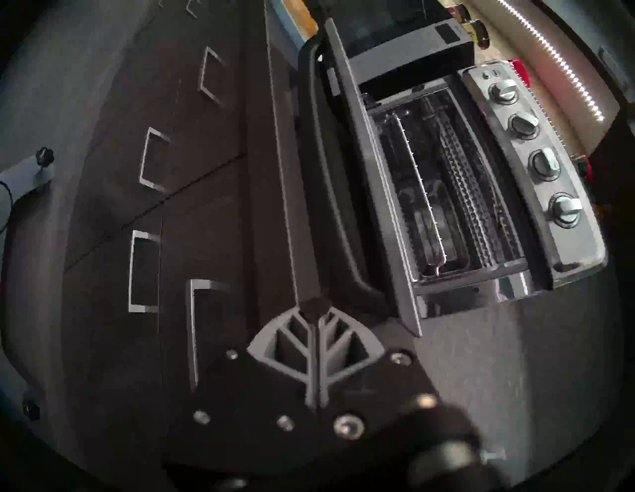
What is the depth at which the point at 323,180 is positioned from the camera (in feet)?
0.77

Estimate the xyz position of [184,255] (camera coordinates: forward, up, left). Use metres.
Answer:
(0.259, -0.017, 0.144)

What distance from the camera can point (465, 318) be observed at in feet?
2.00

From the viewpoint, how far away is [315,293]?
0.20 meters

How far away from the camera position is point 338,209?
0.22 m

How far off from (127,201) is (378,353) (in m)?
0.44

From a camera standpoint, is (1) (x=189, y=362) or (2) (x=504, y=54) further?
(2) (x=504, y=54)

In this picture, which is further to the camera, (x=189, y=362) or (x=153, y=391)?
(x=153, y=391)

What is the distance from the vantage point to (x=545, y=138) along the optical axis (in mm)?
289

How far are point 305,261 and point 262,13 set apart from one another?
368mm

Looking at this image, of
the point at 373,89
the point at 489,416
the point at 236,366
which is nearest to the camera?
the point at 236,366

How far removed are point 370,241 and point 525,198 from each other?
0.26m

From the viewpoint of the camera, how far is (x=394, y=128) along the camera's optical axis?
0.43 meters

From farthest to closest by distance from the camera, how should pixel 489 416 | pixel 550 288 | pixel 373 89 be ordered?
1. pixel 489 416
2. pixel 373 89
3. pixel 550 288

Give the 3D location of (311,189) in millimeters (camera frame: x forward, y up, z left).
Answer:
(237, 50, 3)

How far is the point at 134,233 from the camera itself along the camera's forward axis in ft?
0.99

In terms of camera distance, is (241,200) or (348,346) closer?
(348,346)

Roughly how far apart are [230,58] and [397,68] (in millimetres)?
301

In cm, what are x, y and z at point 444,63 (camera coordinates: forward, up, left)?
(39.7, 33.2, -24.6)

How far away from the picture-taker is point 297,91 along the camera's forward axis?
27.9 centimetres

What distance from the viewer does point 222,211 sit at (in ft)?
0.80

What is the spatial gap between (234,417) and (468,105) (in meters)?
0.50

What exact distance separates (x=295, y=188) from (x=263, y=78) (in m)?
0.14
